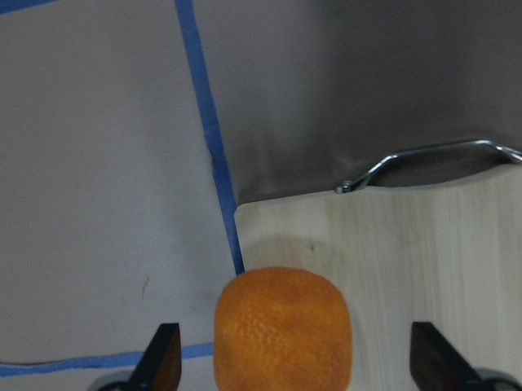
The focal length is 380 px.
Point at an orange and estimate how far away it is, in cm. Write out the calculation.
Location: (283, 326)
Opposite edges: (214, 329), (351, 329)
Apparent size = 351 − 214 = 137 px
Real size ≈ 6.3 cm
Depth = focal length × real size ÷ apparent size = 380 × 6.3 ÷ 137 = 17.5 cm
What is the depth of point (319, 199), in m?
0.20
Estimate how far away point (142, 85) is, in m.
0.20
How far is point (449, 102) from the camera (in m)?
0.19
